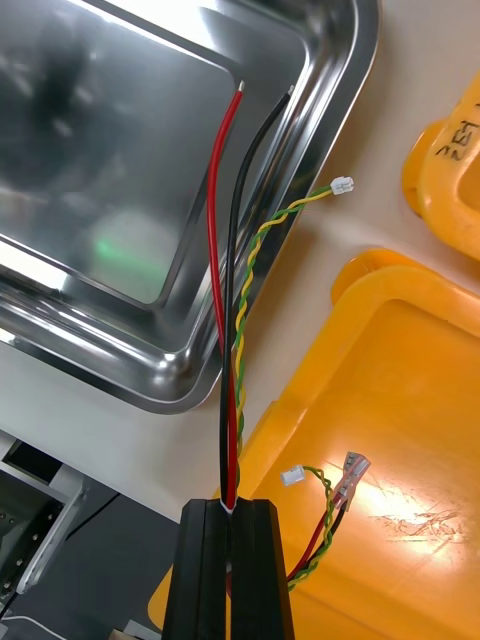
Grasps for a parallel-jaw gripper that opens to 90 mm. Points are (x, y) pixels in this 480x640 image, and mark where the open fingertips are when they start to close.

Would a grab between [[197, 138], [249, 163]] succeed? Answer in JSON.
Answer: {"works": true}

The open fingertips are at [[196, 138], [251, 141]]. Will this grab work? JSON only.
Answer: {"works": true}

